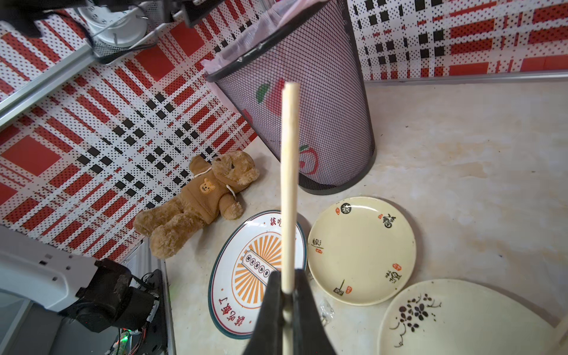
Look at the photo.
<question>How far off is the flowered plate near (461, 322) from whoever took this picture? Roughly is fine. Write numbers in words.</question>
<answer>Eight inches.</answer>
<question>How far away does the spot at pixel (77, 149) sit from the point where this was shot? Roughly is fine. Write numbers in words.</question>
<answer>Twenty-one inches.</answer>
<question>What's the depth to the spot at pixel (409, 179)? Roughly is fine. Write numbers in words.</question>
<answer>Thirteen inches.</answer>
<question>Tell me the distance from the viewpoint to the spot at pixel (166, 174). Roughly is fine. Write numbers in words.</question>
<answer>Twenty-six inches.</answer>
